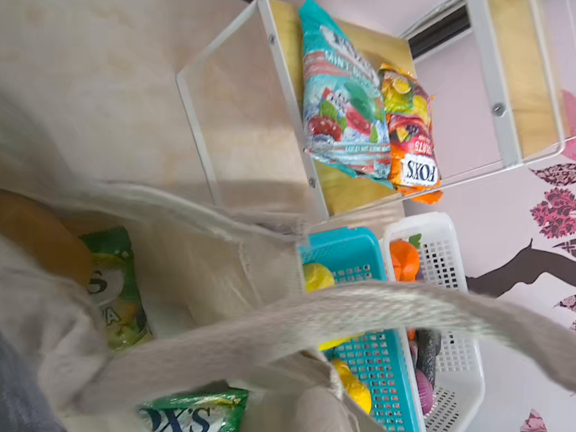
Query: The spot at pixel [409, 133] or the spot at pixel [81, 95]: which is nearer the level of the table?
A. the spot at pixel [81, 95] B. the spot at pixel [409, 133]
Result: A. the spot at pixel [81, 95]
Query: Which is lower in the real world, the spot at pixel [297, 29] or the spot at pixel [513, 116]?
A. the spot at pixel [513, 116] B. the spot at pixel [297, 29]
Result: B. the spot at pixel [297, 29]
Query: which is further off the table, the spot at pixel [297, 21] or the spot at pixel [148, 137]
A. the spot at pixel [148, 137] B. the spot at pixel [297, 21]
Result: B. the spot at pixel [297, 21]
